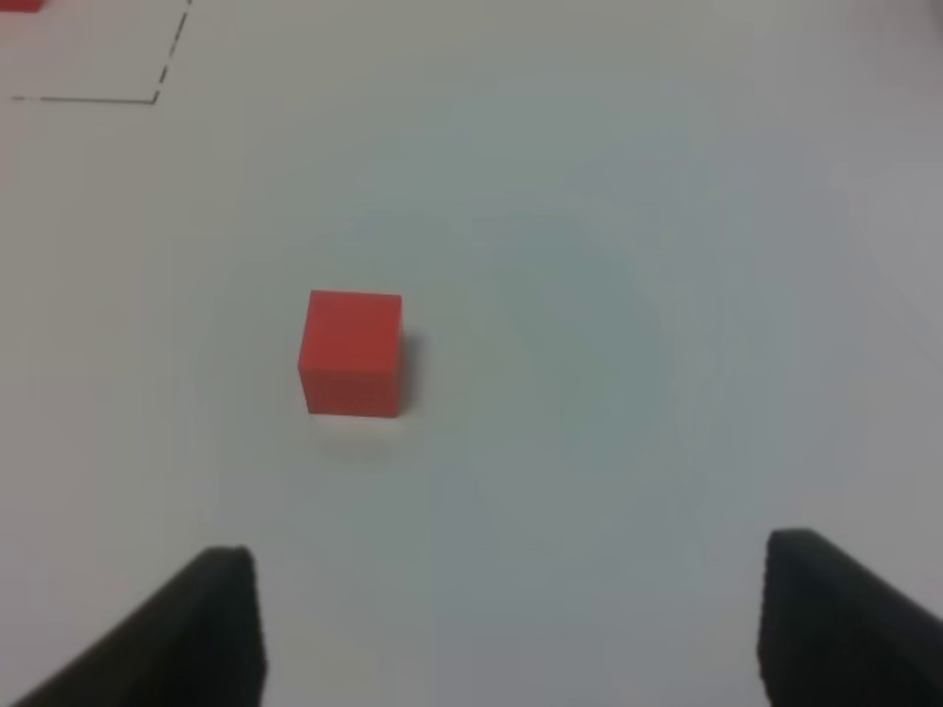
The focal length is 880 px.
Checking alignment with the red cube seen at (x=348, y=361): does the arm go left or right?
left
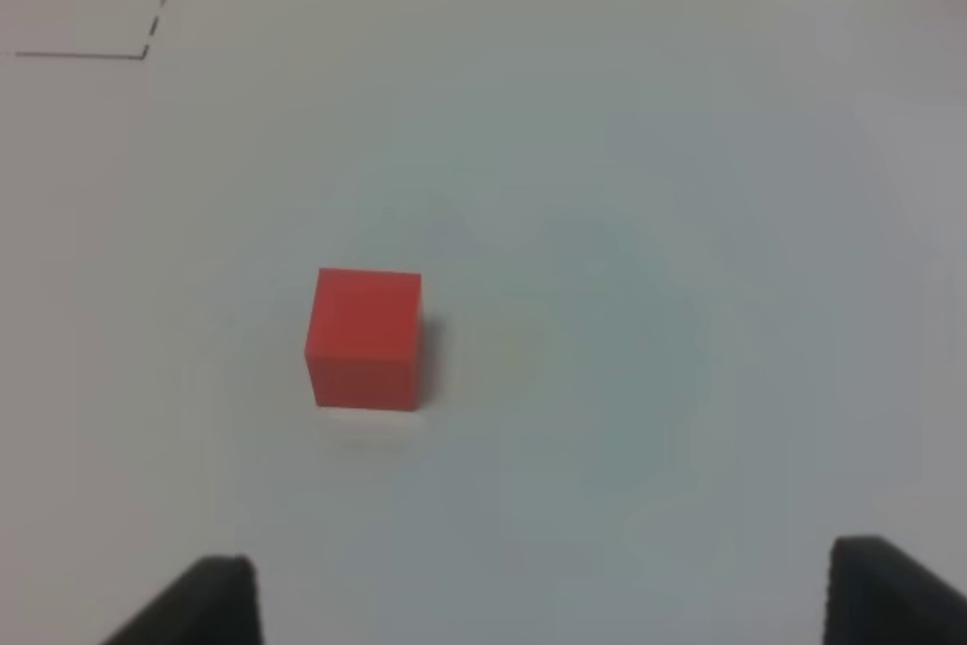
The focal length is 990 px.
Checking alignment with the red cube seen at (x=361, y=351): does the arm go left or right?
left
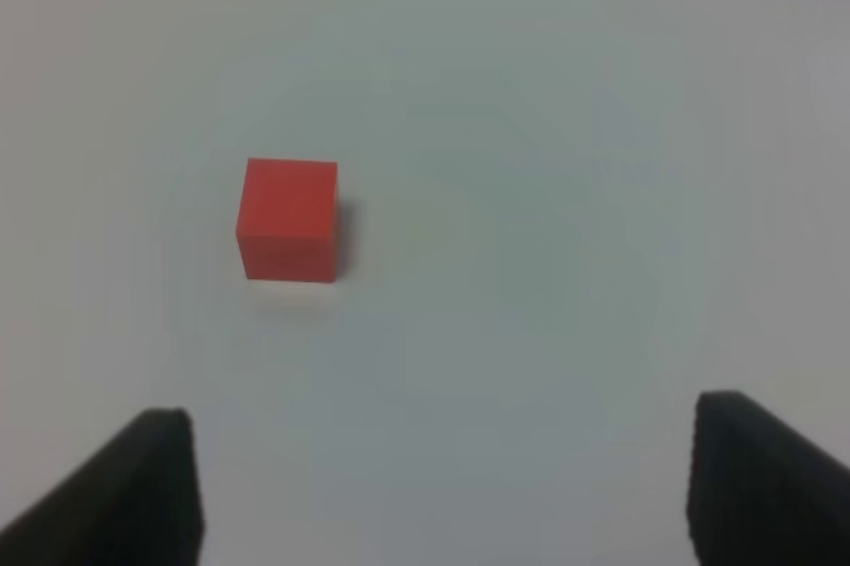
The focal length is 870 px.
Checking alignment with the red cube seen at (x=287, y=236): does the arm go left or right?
left
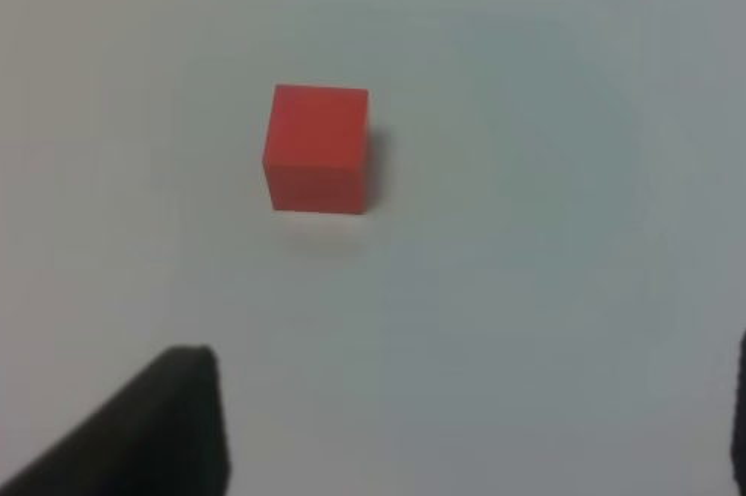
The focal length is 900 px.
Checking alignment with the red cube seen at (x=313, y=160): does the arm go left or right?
left
